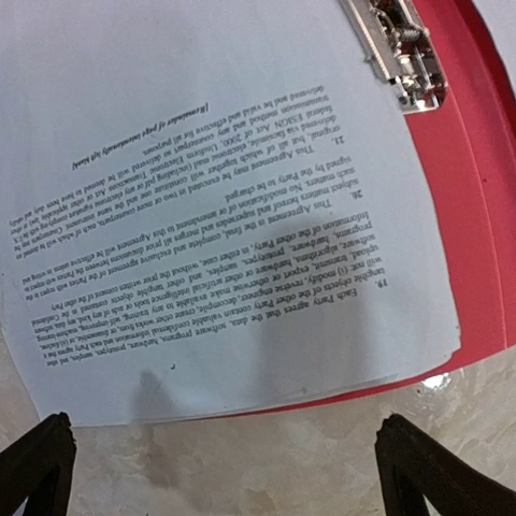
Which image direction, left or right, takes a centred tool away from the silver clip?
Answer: Left.
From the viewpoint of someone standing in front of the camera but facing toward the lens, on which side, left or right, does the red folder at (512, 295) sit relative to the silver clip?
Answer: Left.
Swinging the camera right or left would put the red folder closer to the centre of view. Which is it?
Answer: Right.
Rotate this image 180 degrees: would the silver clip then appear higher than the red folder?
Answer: No.
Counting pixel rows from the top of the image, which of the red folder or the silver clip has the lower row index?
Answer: The silver clip.
